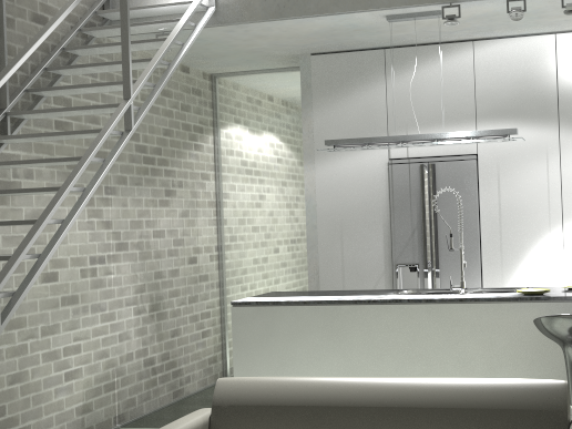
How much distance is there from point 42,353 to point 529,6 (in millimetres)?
4162

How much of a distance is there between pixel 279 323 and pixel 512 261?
94.2 inches

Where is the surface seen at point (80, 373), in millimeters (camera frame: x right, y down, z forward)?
(-1463, 1130, 7038)

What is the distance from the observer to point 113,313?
24.8 feet

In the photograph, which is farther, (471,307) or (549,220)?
(549,220)

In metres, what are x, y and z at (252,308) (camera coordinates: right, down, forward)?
(-0.23, 0.65, 6.82)

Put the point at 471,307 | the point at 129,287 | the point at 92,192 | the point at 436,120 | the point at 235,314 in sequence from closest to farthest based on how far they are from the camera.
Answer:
the point at 92,192
the point at 471,307
the point at 235,314
the point at 129,287
the point at 436,120

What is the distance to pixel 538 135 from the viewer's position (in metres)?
8.06

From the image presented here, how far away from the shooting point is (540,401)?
459cm

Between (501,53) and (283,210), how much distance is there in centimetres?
258

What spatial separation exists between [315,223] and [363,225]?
0.43m

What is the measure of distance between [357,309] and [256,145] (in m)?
3.29

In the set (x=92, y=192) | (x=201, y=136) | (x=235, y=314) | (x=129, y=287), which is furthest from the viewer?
(x=201, y=136)

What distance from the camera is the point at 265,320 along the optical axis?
6.79 metres

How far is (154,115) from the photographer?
27.5 ft

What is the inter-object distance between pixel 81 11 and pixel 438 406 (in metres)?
4.17

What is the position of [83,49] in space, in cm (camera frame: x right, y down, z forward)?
(-139, -114, 684)

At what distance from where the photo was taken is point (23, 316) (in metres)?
6.40

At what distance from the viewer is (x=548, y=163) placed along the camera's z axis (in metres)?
8.04

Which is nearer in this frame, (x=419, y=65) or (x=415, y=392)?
(x=415, y=392)

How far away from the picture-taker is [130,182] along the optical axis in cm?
791

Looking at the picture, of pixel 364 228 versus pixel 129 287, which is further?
pixel 364 228

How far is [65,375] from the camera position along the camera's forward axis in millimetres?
6854
